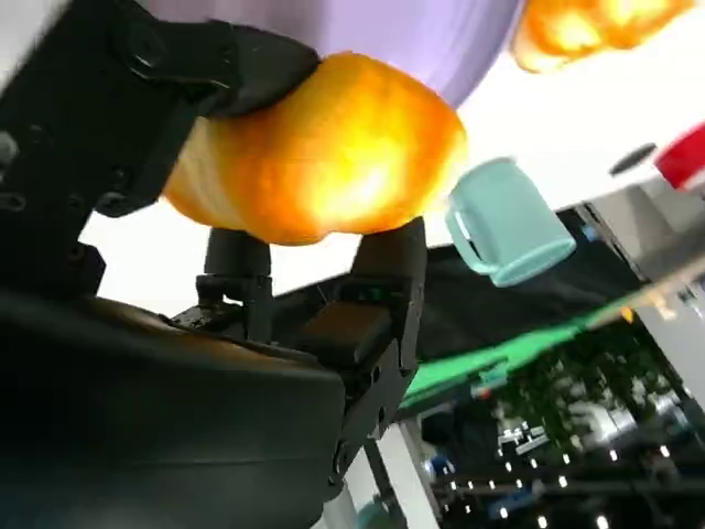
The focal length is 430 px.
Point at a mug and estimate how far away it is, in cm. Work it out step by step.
Location: (498, 209)
Opposite edges: (461, 255), (541, 197)
Span in pixels = sqrt((541 - 461)**2 + (255 - 197)**2) = 99 px
Physical span ~ 8.6 cm
Depth = focal length * physical span / span in pixels = 430 * 8.6 / 99 = 37.4 cm
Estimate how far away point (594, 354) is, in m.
3.492
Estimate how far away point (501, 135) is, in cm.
35.1
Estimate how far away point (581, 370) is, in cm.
355.6
